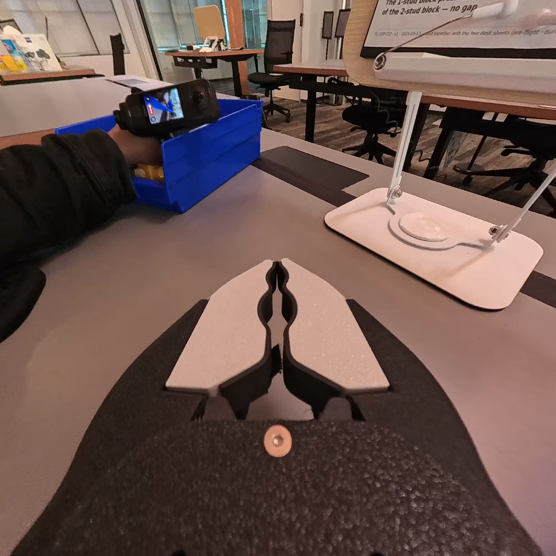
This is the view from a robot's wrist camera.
[INFO] pixel <177, 121> camera distance: 1 foot
[INFO] the black sleeve located at <60, 186> range from camera: 1 foot
[INFO] more distant of the dark strip located at <307, 171> / the bin located at <210, 156>: The dark strip
